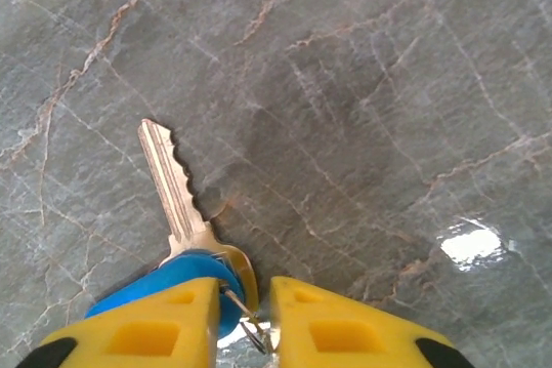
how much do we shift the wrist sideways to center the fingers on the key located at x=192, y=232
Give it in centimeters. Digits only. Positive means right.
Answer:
-1.3
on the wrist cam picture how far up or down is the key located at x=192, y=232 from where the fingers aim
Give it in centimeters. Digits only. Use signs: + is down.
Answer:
-1.0
